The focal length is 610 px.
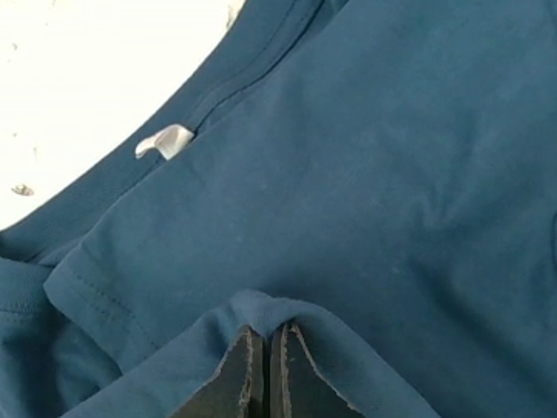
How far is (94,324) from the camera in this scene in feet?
0.721

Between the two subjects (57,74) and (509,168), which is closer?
(509,168)

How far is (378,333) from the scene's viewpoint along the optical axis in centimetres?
20.1

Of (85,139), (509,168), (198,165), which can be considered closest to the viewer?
(509,168)

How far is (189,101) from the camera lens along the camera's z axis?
0.236 meters

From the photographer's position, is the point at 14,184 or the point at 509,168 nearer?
the point at 509,168

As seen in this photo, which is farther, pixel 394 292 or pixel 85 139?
pixel 85 139

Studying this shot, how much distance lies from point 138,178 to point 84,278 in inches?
1.75

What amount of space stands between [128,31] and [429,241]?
0.145 m

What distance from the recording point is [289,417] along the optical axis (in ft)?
0.283

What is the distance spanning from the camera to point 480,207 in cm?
19.5

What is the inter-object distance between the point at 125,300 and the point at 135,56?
0.322 ft

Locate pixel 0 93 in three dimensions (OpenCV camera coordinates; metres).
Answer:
(-0.117, -0.048, 0.257)

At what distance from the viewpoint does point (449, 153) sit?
0.197m

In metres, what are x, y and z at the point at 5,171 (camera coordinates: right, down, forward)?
(-0.114, -0.015, 0.253)

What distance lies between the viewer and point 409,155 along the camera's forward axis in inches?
7.90

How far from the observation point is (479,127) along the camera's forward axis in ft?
0.637

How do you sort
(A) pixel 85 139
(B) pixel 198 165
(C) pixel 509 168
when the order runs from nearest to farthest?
(C) pixel 509 168
(B) pixel 198 165
(A) pixel 85 139

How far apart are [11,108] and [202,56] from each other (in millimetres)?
85

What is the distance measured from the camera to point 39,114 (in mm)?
253

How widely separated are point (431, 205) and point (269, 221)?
5.4cm

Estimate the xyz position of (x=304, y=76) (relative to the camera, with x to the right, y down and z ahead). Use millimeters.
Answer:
(9, -45, 213)

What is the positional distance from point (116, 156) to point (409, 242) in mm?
118
